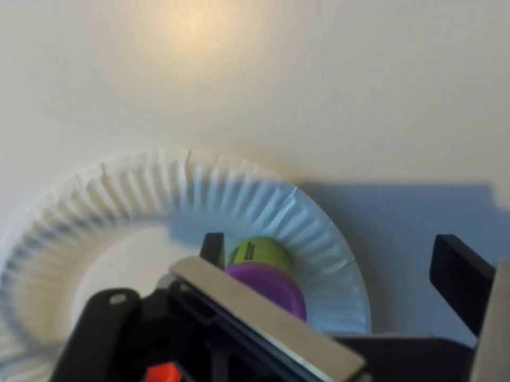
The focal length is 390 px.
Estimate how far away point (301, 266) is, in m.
0.230
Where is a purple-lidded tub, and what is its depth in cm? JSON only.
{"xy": [257, 275], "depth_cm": 17.5}
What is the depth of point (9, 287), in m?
0.234
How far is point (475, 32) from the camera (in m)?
0.206
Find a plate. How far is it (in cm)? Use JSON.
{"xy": [123, 220], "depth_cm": 22.0}
